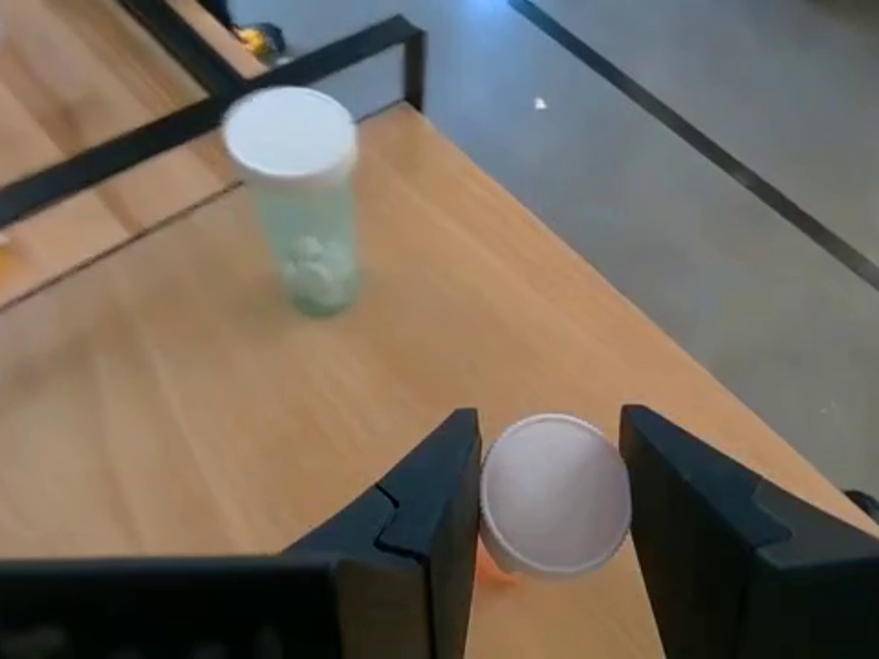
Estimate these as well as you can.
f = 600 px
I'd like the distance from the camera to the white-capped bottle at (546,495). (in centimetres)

9.0 centimetres

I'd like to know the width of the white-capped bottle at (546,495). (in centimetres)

2.3 centimetres

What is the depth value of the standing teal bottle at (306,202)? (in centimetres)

12.9 centimetres

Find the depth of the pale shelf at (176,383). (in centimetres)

15.8 centimetres

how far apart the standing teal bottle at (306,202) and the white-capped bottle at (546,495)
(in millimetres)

82 millimetres

